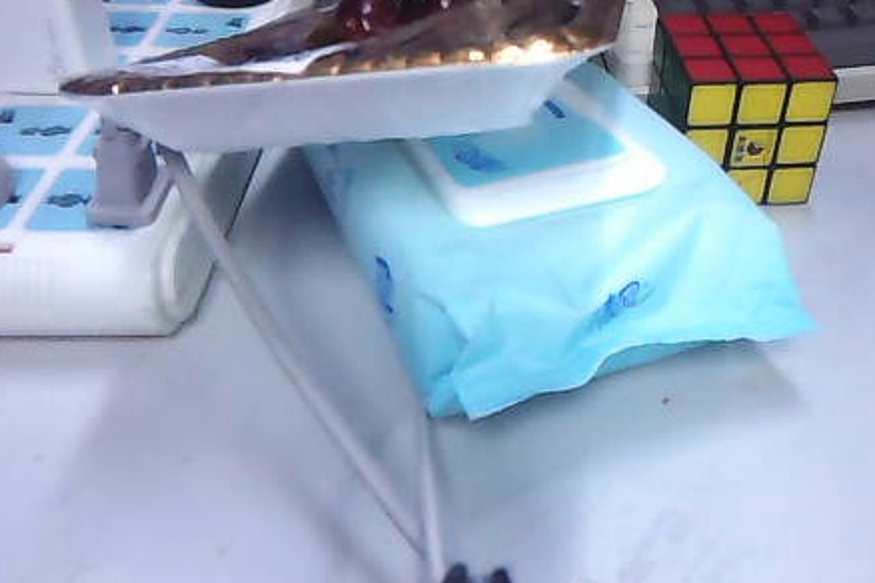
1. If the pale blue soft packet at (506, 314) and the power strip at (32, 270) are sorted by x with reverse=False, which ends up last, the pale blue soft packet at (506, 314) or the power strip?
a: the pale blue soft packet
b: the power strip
a
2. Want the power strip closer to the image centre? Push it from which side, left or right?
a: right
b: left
b
